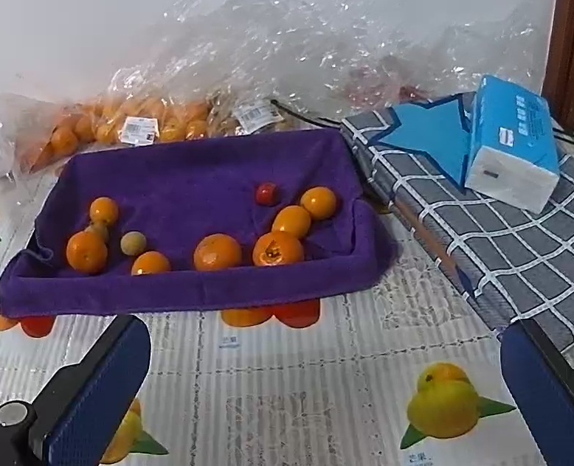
Query: Let me know how far beyond the point at column 148, row 436 the point at column 304, row 66 sits along the viewing direction. In cm, please.
Result: 27.6
Query: Let me know how far beyond the point at column 311, row 444 the point at column 116, row 161 sits along the viewing direction. In cm, please.
Result: 22.3
Query: Let me know how far beyond the point at column 281, row 226 the point at column 410, row 122 sits along the viewing direction. In cm, please.
Result: 7.4
Query: Camera-to-point at column 29, row 266 range, in cm?
Result: 38.6
Query: distance the point at column 281, row 226 and the point at column 148, row 436
In cm, please.
Result: 21.3
Query: How far apart, point to point, are the point at column 116, row 161 and the point at column 304, row 66, in cm?
Result: 27.0
Query: How far apart, point to point, are the point at column 29, row 266 and the point at column 410, row 122, in cm?
Result: 42.7
